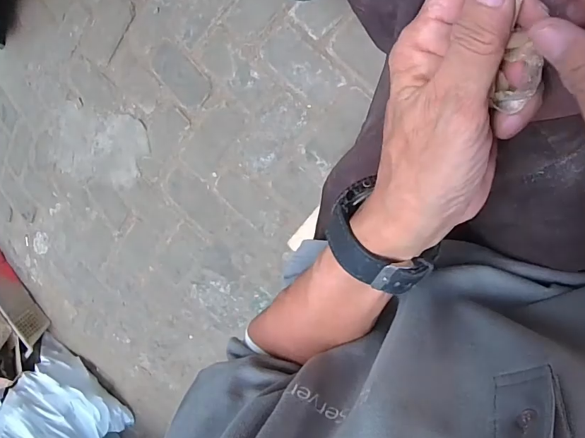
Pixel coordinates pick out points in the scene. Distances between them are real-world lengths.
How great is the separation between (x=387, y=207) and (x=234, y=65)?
2.578 feet

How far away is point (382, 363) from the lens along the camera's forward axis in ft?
0.813

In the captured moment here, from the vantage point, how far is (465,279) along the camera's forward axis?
301 millimetres

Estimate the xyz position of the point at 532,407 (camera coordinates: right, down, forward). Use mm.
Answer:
(119, 106, 189)

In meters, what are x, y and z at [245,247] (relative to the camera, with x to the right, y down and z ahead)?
(-0.114, 0.068, 1.048)

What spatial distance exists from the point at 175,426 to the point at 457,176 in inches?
9.70

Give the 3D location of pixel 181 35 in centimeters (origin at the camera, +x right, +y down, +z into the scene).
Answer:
(-27.3, -39.7, 90.8)

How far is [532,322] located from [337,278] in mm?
138

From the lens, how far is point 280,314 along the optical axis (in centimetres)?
31.3

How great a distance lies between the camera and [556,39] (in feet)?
0.442

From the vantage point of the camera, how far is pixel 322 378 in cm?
27.4

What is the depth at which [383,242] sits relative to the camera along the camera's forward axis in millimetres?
213

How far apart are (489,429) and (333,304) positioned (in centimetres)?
12.4

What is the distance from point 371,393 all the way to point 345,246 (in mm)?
85

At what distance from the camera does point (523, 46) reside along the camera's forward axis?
15.9 centimetres

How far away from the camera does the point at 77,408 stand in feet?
4.191

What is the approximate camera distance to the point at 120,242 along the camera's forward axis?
1.150 metres
